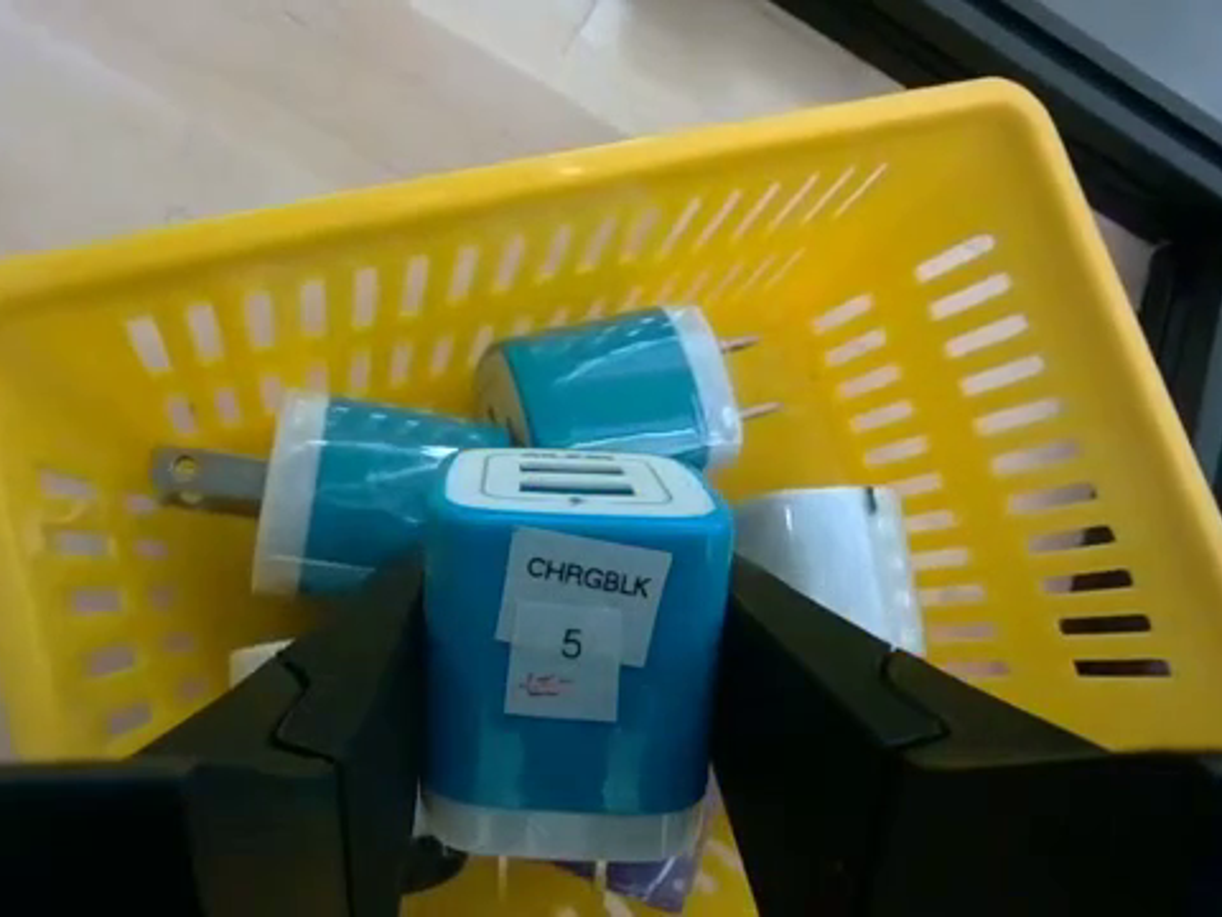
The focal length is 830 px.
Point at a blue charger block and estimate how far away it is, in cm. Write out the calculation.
Pixel: (614, 383)
Edges: (477, 387), (731, 387)
Apparent size = 731 - 477 = 254 px
Real size ~ 4.1 cm
Distance = focal length * real size / apparent size = 830 * 4.1 / 254 = 13.4 cm
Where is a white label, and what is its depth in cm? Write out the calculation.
Pixel: (568, 635)
Edges: (560, 716), (569, 606)
Apparent size = sqrt((569 - 560)**2 + (716 - 606)**2) = 110 px
Real size ~ 1.2 cm
Distance = focal length * real size / apparent size = 830 * 1.2 / 110 = 9.1 cm
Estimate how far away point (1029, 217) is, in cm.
12.9
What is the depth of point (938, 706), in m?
0.065
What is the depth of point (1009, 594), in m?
0.145
